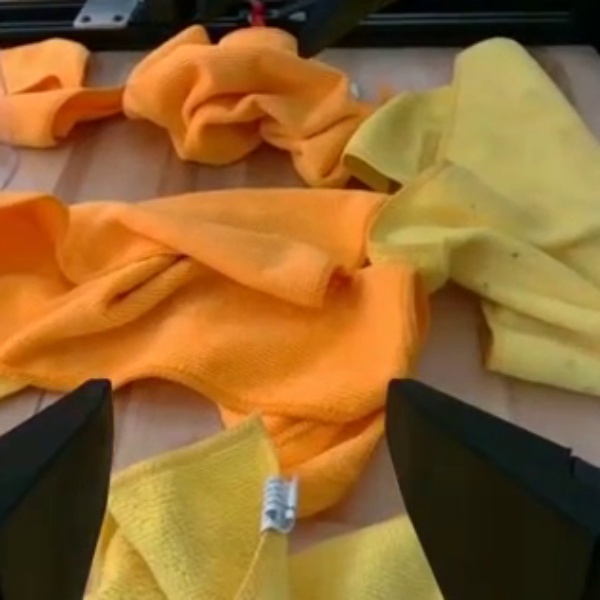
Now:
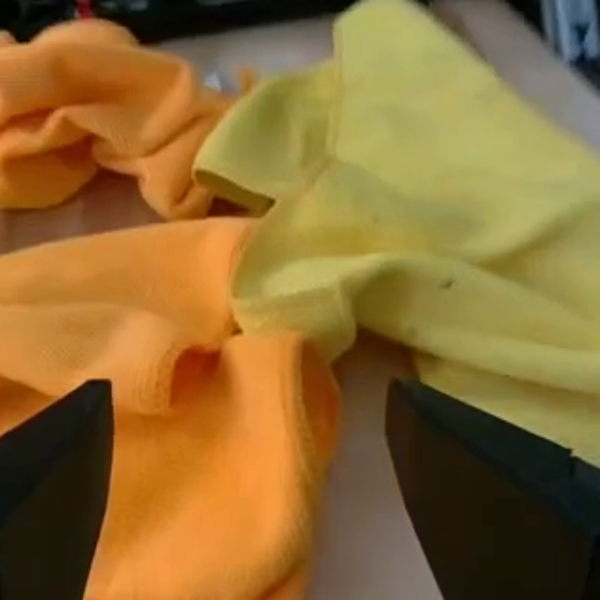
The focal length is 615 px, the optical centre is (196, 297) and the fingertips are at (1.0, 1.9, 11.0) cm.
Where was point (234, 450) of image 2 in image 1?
[360, 335]
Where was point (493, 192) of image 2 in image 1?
[557, 202]
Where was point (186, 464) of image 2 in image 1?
[324, 341]
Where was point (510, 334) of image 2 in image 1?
[549, 294]
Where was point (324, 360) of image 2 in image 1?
[425, 291]
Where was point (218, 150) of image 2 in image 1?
[363, 143]
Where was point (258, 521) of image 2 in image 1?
[374, 375]
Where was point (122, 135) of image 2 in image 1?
[291, 121]
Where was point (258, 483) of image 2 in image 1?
[377, 356]
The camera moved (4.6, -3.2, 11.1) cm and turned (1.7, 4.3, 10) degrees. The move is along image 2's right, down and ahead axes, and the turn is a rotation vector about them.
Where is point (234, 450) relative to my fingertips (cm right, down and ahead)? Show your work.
In image 1: (360, 335)
Lens distortion: small
Without the rotation = (360, 335) rotated by (-1.7, -4.3, -10) degrees = (317, 328)
Parallax in y = 328 - 450 = -122 px
Pixels from centre = 328 - 297 = 31 px
Depth = (focal length × move down - pixels from centre × move ahead) / parallax = (615 × (-3.2) - 31 × 11.1) / (-122) = (-1968 - 344.1) / (-122) = -2312.1 / (-122) = 19.0 cm
Right of the camera = (x - centre x) × depth / focal length = (234 - 196) × 19.0 / 615 = 1.2 cm
Down from the camera = (y - centre y) × depth / focal length = (450 - 297) × 19.0 / 615 = 4.7 cm
Offset = (right, down, depth) - fingertips = (1.2, 4.7, 19.0) - (1.0, 1.9, 11.0) = (0.2, 2.8, 8.0) cm
Would closing now pinch that exact spot? no
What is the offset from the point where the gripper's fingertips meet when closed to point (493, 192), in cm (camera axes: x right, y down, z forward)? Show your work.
In image 1: (557, 202)
Lens distortion: small, but the point shifts too little to triangulate reliably
Depth by eye ≈ 23.7 cm
Right of the camera = (x - centre x) × depth / focal length = (493 - 196) × 23.7 / 615 = 11.4 cm
Down from the camera = (y - centre y) × depth / focal length = (192 - 297) × 23.7 / 615 = -4.0 cm
Offset = (right, down, depth) - fingertips = (11.4, -4.0, 23.7) - (1.0, 1.9, 11.0) = (10.4, -5.9, 12.7) cm
Would closing now pinch that exact spot? no
